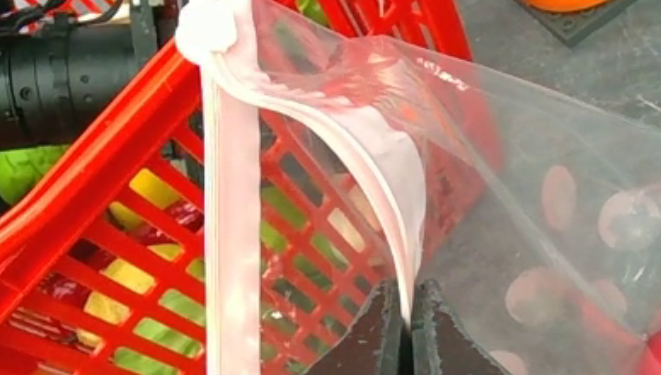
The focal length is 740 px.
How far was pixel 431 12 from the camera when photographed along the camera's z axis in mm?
340

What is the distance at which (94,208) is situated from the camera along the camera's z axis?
252 mm

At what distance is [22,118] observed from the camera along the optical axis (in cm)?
34.5

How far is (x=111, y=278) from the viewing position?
0.28m

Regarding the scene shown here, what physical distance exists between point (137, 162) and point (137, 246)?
36 mm

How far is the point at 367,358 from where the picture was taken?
0.10 meters

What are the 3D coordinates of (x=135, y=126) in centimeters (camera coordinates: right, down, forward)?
(-6.2, -1.9, 24.7)

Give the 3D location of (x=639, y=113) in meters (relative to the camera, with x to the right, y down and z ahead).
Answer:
(0.189, -0.045, 0.431)

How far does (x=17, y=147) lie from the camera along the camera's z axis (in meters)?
0.36

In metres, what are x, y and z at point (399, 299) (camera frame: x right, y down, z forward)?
(0.012, 0.019, 0.127)

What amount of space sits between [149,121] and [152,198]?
0.04 m

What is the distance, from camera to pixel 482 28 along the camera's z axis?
0.54 m

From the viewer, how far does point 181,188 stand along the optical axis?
0.28 m

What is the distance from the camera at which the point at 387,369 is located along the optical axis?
96mm
